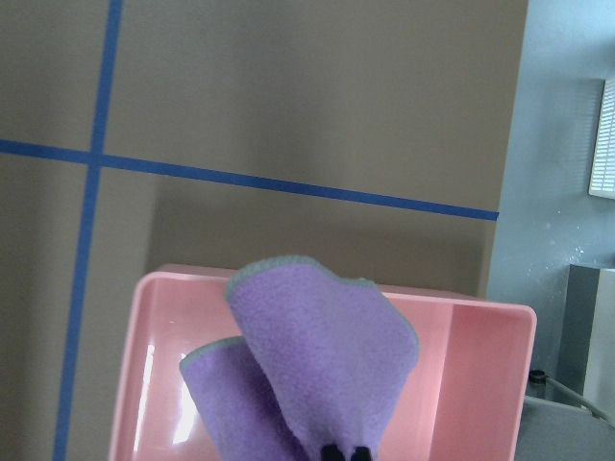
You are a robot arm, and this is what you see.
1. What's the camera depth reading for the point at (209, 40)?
roughly 381 mm
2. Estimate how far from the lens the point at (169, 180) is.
roughly 379 mm
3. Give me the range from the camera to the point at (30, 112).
roughly 346 mm
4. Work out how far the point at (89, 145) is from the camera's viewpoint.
roughly 360 mm
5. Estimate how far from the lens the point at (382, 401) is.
roughly 158 mm
